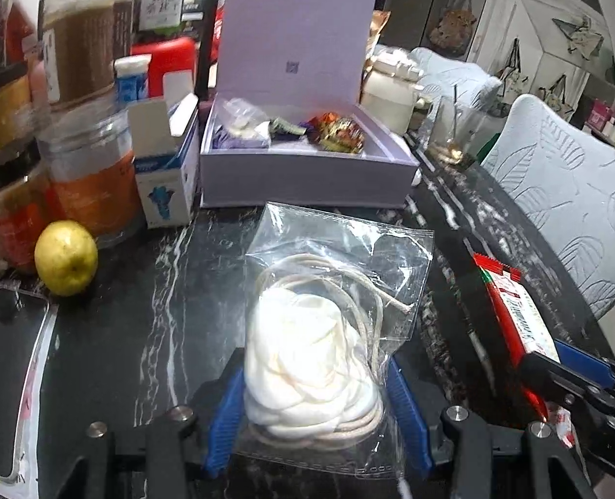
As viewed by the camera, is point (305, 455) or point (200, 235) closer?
point (305, 455)

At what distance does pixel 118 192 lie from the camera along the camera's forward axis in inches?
8.02

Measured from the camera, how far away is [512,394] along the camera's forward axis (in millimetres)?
175

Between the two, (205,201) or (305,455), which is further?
(205,201)

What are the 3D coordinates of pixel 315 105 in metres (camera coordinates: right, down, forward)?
(0.011, -0.230, 0.439)

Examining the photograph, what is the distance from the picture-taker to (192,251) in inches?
9.23

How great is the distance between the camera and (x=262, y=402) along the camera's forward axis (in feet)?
0.29

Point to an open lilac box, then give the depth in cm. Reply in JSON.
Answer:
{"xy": [303, 177], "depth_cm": 28.1}

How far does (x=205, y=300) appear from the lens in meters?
0.20

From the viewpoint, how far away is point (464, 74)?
0.68 meters

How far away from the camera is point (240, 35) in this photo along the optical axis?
346mm

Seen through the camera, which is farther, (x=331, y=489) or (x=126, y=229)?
(x=126, y=229)

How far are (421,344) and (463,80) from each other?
80.4cm

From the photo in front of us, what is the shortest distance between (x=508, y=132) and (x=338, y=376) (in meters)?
0.64

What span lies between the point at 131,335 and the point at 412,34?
363.9 cm

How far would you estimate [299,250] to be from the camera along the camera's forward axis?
0.14 metres

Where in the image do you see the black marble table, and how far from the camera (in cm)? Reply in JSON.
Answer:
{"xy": [147, 314], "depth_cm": 18.5}

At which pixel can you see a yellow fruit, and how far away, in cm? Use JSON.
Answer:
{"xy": [67, 258], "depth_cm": 15.7}

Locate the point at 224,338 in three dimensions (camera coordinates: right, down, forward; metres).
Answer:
(-0.054, 0.057, 0.184)

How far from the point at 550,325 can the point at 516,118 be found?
1.511 ft
